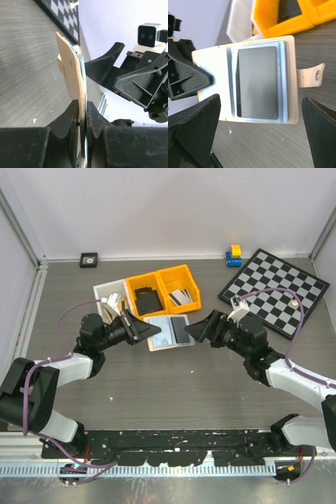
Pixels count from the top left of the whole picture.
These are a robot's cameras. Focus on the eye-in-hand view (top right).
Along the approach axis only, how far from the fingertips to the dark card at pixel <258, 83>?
33 mm

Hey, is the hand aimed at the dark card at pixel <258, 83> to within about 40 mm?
yes

